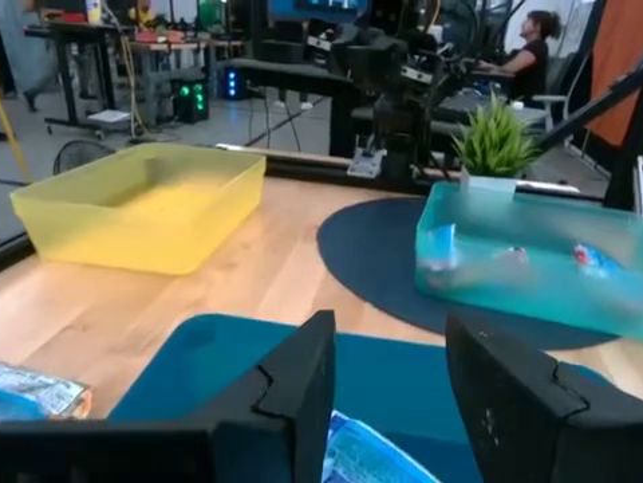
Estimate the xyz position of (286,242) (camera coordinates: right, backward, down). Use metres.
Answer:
(-0.042, -0.530, 0.001)

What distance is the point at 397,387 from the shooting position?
276 mm

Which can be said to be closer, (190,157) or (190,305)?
(190,305)

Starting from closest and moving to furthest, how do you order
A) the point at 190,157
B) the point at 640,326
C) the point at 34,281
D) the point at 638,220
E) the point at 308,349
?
the point at 308,349, the point at 640,326, the point at 34,281, the point at 638,220, the point at 190,157

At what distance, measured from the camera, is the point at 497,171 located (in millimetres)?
576

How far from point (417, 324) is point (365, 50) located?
30.4 centimetres

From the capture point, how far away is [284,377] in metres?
0.070

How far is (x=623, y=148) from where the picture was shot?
64.6 centimetres

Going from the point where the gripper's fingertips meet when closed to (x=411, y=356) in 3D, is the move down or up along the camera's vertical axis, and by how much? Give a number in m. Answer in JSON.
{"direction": "down", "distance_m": 0.051}

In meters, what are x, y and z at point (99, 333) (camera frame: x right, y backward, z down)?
(-0.180, -0.362, 0.075)

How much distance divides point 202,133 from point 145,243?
4.159 meters

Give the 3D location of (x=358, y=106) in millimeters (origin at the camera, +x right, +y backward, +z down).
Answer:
(94, -1089, -338)

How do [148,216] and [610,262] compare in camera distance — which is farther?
[610,262]

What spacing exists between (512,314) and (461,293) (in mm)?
53

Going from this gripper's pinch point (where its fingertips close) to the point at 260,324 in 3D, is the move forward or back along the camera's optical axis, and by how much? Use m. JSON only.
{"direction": "forward", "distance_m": 0.166}

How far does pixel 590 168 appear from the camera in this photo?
3.732m

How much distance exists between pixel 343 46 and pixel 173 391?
400 millimetres

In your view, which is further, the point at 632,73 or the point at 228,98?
the point at 228,98

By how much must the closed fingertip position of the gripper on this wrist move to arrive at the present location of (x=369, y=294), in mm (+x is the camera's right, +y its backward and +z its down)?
(31, -321, 32)

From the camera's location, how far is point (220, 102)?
5.557 meters

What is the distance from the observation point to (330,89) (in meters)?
1.127

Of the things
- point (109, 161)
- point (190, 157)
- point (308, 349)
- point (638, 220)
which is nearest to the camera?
point (308, 349)

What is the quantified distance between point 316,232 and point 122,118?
4288 mm

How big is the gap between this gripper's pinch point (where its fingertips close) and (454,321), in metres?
0.017

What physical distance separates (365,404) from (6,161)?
3997 mm

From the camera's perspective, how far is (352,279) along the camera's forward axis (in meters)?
0.455

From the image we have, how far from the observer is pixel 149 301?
0.406m
